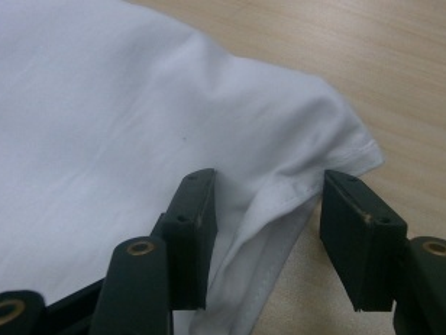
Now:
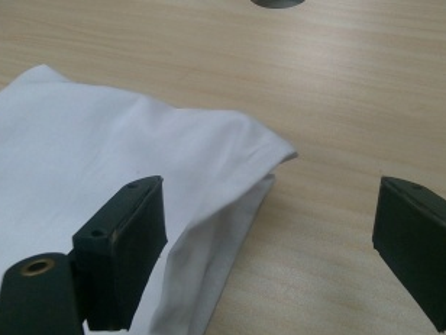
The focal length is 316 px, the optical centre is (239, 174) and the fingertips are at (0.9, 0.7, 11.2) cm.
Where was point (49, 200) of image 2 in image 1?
[65, 156]
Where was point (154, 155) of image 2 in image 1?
[209, 122]
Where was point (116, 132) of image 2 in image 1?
[159, 77]
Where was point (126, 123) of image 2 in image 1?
[173, 68]
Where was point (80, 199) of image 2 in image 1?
[107, 160]
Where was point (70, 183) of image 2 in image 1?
[93, 137]
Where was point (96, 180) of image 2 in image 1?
[129, 138]
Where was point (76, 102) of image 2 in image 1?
[106, 26]
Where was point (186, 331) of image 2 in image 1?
out of view
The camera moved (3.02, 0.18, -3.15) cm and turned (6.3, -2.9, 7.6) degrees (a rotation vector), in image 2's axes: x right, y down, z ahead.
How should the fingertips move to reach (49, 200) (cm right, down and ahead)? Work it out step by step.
In image 1: (65, 156)
Lens distortion: small
With the camera's turn undone = (65, 156) rotated by (-6.3, 2.9, -7.6) degrees = (86, 212)
Parallax in x = 86 - 49 = 37 px
Pixels from centre = 86 - 239 = -153 px
Depth = (focal length · move right - pixels from centre · move ahead) / parallax = (316 · 3.02 - (-153) · (-3.15)) / 37 = (954.32 - 481.95) / 37 = 472.37 / 37 = 12.8 cm
Right of the camera = (x - centre x) · depth / focal length = (49 - 239) · 12.8 / 316 = -7.7 cm
Down from the camera = (y - centre y) · depth / focal length = (200 - 174) · 12.8 / 316 = 1.1 cm
From the fingertips = (right, down, depth) - fingertips = (-7.7, 1.1, 12.8) - (0.9, 0.7, 11.2) = (-8.6, 0.4, 1.6) cm
If I closed now, would that point be between the fingertips? no
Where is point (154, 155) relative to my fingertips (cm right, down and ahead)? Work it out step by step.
In image 1: (209, 122)
Lens distortion: small
With the camera's turn undone = (209, 122) rotated by (-6.3, 2.9, -7.6) degrees = (221, 161)
Parallax in x = 221 - 154 = 67 px
Pixels from centre = 221 - 239 = -18 px
Depth = (focal length · move right - pixels from centre · move ahead) / parallax = (316 · 3.02 - (-18) · (-3.15)) / 67 = (954.32 - 56.7) / 67 = 897.62 / 67 = 13.4 cm
Right of the camera = (x - centre x) · depth / focal length = (154 - 239) · 13.4 / 316 = -3.6 cm
Down from the camera = (y - centre y) · depth / focal length = (155 - 174) · 13.4 / 316 = -0.8 cm
From the fingertips = (right, down, depth) - fingertips = (-3.6, -0.8, 13.4) - (0.9, 0.7, 11.2) = (-4.5, -1.5, 2.2) cm
If I closed now, would that point be between the fingertips? no
